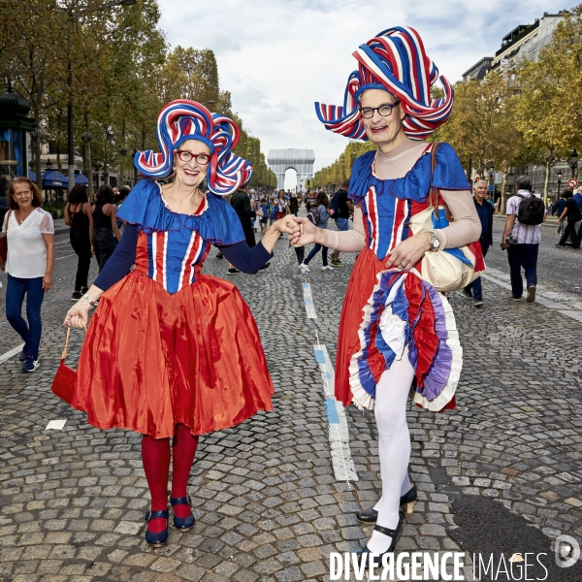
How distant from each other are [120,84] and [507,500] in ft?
113

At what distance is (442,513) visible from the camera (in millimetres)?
3043

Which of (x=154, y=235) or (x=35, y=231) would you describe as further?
(x=35, y=231)

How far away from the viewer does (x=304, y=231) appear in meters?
2.88

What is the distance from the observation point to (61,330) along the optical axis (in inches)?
285

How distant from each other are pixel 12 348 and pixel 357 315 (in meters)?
4.85

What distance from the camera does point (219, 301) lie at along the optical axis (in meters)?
2.80

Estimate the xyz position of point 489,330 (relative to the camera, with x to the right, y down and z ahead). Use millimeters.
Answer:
(2372, 470, 7344)

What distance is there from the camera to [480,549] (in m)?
2.73

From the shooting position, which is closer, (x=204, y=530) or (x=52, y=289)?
(x=204, y=530)

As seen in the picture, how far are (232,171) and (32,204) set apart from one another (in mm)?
3371

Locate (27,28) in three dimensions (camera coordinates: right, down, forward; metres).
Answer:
(-7.91, -7.88, 18.45)

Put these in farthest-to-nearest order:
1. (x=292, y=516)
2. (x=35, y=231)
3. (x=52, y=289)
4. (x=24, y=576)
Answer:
(x=52, y=289) > (x=35, y=231) > (x=292, y=516) > (x=24, y=576)

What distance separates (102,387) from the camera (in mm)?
2660

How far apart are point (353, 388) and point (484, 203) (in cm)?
716

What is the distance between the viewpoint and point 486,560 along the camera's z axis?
267cm

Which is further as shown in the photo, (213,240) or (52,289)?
(52,289)

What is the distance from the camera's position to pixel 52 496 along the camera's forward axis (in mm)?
3234

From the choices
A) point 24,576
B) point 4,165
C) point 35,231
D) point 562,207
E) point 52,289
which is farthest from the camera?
point 562,207

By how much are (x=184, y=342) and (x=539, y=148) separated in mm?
43552

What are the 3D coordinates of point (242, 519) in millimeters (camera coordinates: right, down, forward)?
(-239, 1114, 2996)

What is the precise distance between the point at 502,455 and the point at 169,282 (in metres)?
2.35

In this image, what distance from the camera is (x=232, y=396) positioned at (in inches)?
107
